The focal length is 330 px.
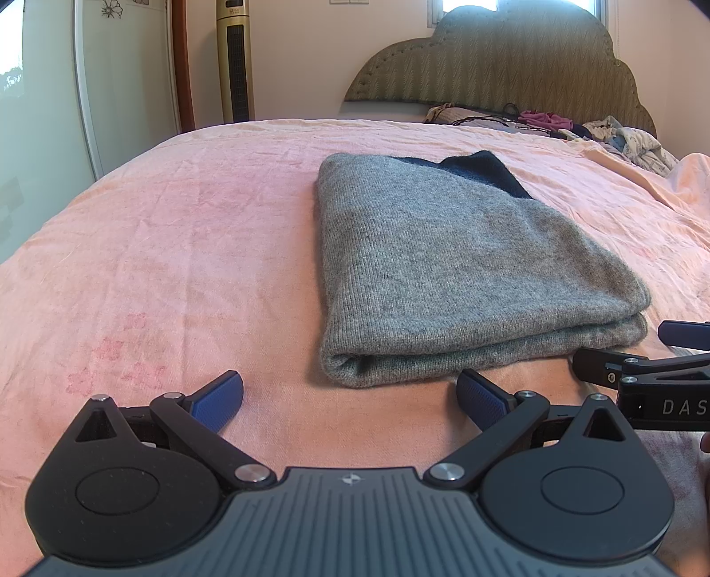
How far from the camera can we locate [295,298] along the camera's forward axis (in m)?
0.192

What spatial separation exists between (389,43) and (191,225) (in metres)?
1.309

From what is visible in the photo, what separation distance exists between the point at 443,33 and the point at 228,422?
5.009ft

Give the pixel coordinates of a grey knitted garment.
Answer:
(448, 262)

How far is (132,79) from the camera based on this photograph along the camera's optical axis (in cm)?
74.8

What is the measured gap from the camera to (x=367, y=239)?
17.5 centimetres

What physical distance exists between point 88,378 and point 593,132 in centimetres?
181.9

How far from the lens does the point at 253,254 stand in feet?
0.751

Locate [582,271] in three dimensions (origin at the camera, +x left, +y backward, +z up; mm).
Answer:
(-150, -177, 16)

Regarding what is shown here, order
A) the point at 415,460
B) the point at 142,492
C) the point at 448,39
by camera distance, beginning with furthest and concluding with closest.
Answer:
the point at 448,39
the point at 415,460
the point at 142,492

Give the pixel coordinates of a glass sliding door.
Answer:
[49,89]

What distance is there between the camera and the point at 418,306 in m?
0.155

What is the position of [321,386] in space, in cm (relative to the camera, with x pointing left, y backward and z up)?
(1.2, -14.6, -4.0)

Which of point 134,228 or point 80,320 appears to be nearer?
point 80,320

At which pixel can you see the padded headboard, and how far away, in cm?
(510, 67), 110.1 cm

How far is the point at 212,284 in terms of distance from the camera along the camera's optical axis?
20.1cm

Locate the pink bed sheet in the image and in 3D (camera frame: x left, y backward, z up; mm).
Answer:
(178, 249), at (133, -235, 37)

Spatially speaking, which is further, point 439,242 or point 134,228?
point 134,228

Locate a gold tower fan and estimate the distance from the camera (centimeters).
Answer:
[235,62], 92.4 centimeters

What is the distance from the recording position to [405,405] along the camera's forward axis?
5.46 inches

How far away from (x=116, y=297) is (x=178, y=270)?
49 mm

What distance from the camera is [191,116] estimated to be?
3.872ft
